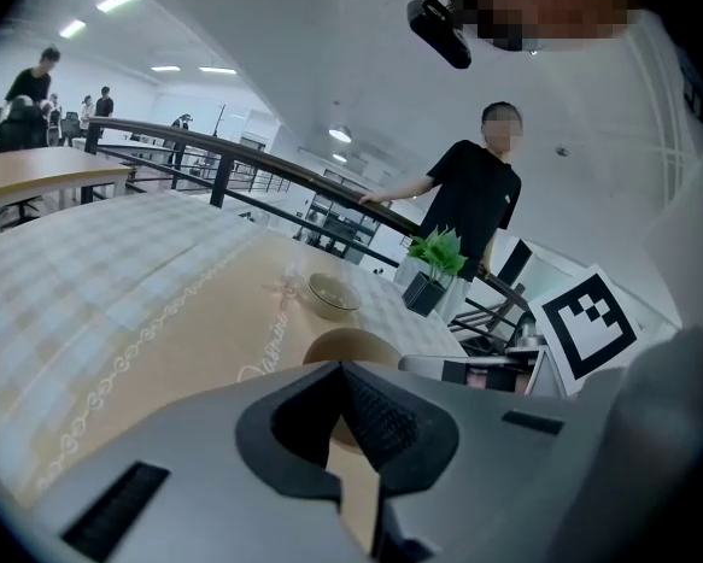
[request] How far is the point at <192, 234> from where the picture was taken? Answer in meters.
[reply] The point at <192, 234> sits about 0.353 m away.
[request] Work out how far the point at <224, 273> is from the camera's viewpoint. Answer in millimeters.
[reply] I'd estimate 316 mm.
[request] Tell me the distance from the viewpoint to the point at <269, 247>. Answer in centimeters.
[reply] 50.2 cm or so.
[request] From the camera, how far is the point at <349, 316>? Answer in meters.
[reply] Roughly 0.408 m from the viewpoint.
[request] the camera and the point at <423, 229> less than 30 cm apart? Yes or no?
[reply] no
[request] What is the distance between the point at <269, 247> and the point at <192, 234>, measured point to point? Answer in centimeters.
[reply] Best guess: 21.4 cm.
